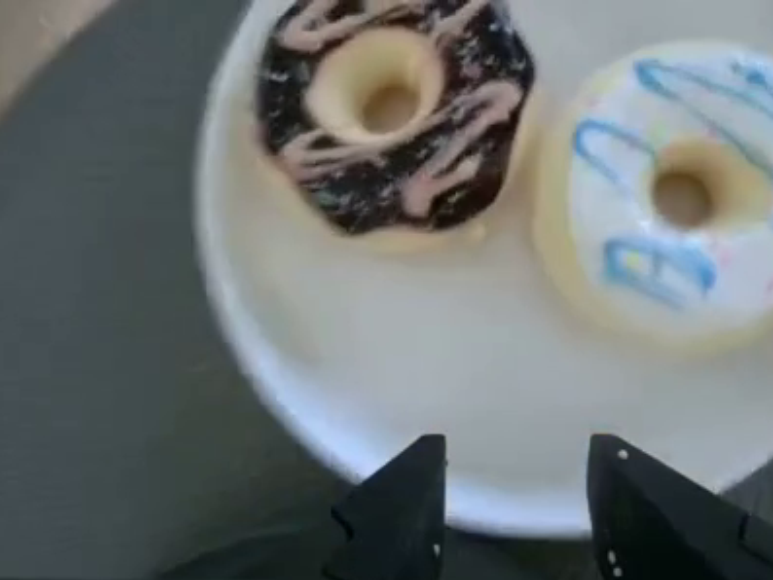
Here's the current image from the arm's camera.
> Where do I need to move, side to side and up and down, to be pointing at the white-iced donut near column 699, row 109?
4.8 cm right; 6.0 cm up
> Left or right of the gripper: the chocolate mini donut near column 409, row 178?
Left
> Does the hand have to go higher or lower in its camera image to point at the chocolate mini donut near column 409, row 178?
Up
